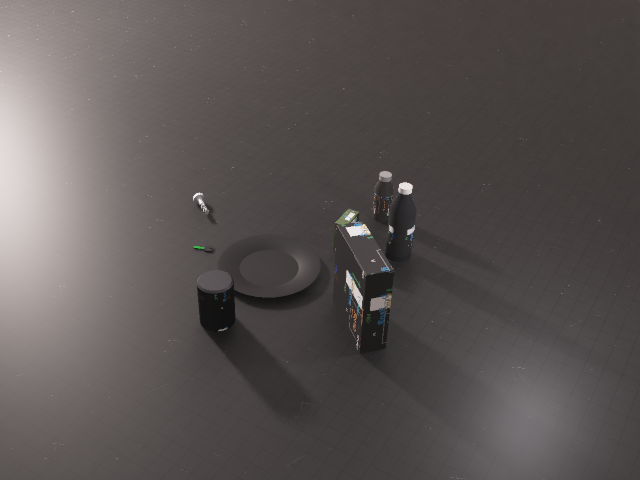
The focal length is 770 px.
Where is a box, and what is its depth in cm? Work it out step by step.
Location: (362, 286)
Edges: (359, 353), (366, 227)
Apparent size = sqrt((366 - 359)^2 + (353 - 227)^2) = 126 px
Physical size: about 25.2 cm
Depth = focal length * physical size / apparent size = 770 * 25.2 / 126 = 154.0 cm
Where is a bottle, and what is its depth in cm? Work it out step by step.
Location: (383, 197)
Edges: (381, 221), (385, 171)
Apparent size = sqrt((385 - 381)^2 + (221 - 171)^2) = 50 px
Physical size: about 13.0 cm
Depth = focal length * physical size / apparent size = 770 * 13.0 / 50 = 200.2 cm
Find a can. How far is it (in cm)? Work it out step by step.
Location: (216, 300)
Edges: (214, 270), (218, 331)
Apparent size = sqrt((218 - 214)^2 + (331 - 270)^2) = 61 px
Physical size: about 12.6 cm
Depth = focal length * physical size / apparent size = 770 * 12.6 / 61 = 159.0 cm
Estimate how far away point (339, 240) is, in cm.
155.0
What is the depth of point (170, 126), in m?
2.298
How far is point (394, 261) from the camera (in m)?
1.793
